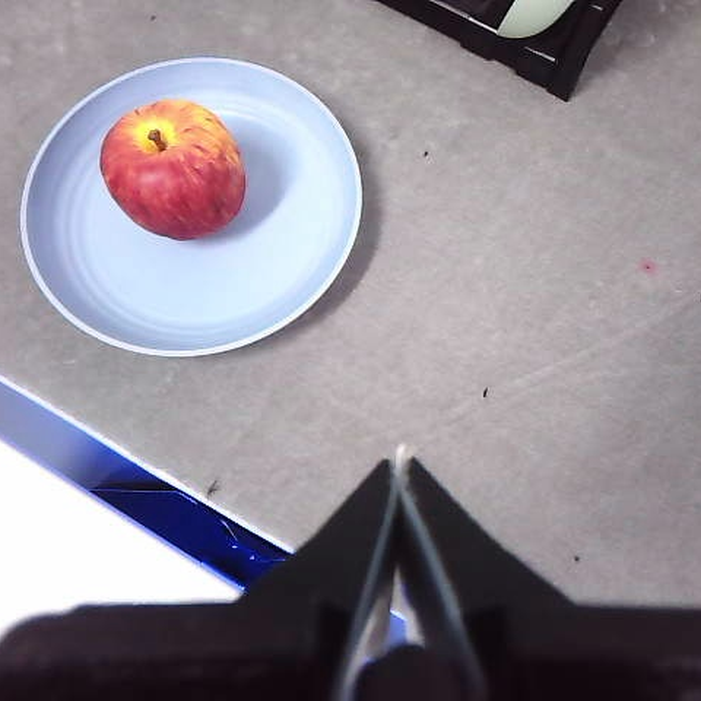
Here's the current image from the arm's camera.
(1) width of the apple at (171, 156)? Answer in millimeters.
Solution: About 70 millimeters
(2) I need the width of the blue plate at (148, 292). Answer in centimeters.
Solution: About 20 centimeters
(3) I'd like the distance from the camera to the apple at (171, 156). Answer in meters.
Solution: About 0.33 meters
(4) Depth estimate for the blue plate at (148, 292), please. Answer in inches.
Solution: About 15 inches
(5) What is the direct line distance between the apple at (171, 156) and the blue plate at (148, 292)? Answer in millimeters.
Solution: About 94 millimeters
